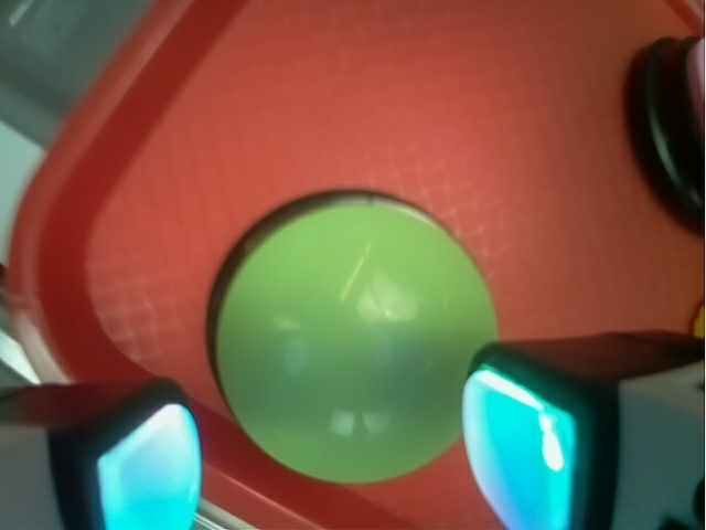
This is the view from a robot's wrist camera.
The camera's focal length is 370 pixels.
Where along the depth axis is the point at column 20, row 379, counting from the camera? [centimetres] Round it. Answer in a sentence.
The distance from the camera to the point at column 20, row 379 is 10 cm.
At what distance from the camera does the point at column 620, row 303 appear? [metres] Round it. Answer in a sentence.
The z-distance from the camera to the point at column 620, row 303 is 0.13 m.
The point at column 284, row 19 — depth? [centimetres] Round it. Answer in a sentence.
The point at column 284, row 19 has a depth from the camera of 12 cm.
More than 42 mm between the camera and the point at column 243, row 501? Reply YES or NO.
YES
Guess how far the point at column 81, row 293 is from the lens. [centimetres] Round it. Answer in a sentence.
The range from the camera to the point at column 81, row 293 is 11 cm.
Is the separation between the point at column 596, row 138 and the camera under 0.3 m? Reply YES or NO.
YES
